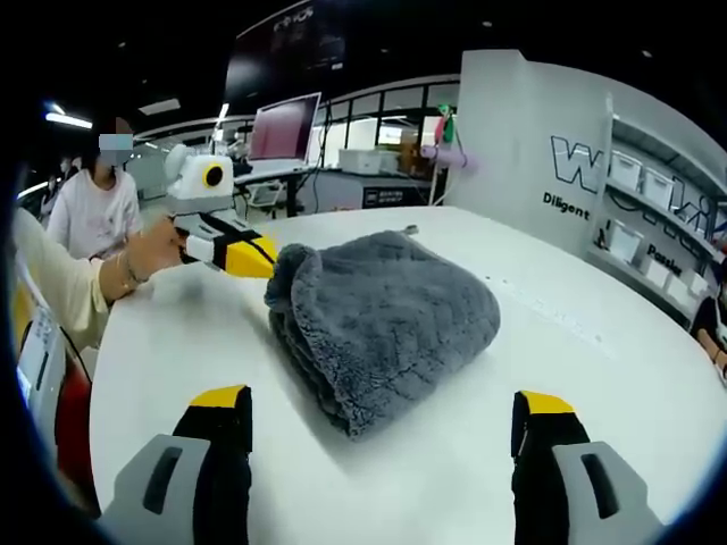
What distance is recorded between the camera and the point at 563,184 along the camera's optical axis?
1.70 metres

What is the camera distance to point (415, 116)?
3.26m

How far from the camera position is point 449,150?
2.00 metres

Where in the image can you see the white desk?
(636, 375)

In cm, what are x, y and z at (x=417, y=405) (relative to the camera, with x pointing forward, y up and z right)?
(17.2, -9.7, 3.2)

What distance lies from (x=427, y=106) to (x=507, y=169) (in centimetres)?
200.0

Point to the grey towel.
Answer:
[386, 324]

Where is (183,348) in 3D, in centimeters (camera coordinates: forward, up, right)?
(17.9, -6.6, -19.7)

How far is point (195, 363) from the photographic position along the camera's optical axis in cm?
16.9

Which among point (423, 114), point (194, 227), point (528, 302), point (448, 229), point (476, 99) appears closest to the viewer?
point (194, 227)

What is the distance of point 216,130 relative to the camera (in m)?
4.23

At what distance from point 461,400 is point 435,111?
4031mm

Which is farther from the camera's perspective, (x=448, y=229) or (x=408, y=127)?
(x=408, y=127)

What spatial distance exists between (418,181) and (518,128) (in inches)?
50.93

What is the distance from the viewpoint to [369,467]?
123mm

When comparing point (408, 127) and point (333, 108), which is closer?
point (408, 127)

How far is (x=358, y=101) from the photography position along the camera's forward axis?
407.1 cm

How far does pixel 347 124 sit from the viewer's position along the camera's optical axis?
452.7 centimetres

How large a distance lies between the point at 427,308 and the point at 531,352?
167mm
